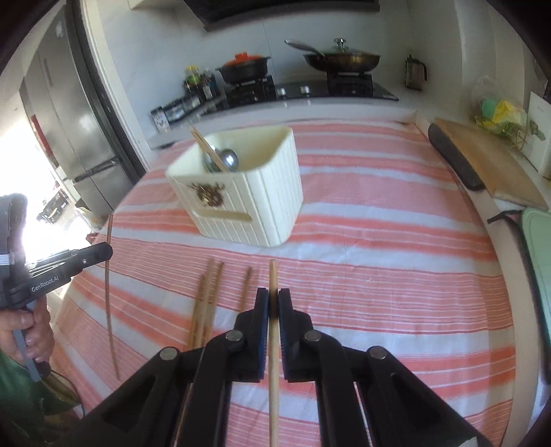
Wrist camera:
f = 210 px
Is pixel column 277, row 213 nearer to the camera than pixel column 103, row 229, or the other way round?
pixel column 277, row 213
Looking at this photo, would you say pixel column 297, row 368 is nearer to the camera than pixel column 370, row 104?
Yes.
Checking: how far is pixel column 384, row 321 from my camera right now, in inches? Leave out the unit.
7.7
How far off is pixel column 328, row 93 from whoever took this picture, in inches? Leave out the unit.
23.8
Compute the depth of pixel column 349, row 209 in camera coordinates. I need it in inches. Leave out the unit.
12.1
How much is the distance from pixel column 277, row 213 to pixel column 297, row 368, in inches? Leave out the unit.
8.1
Estimate the distance that separates pixel column 103, row 229 and pixel column 328, row 93. I need it in inches. Leave out the unit.
33.1
Say how far pixel column 349, row 209 is from pixel column 384, row 321. I need it in inches. Leave out the unit.
6.9
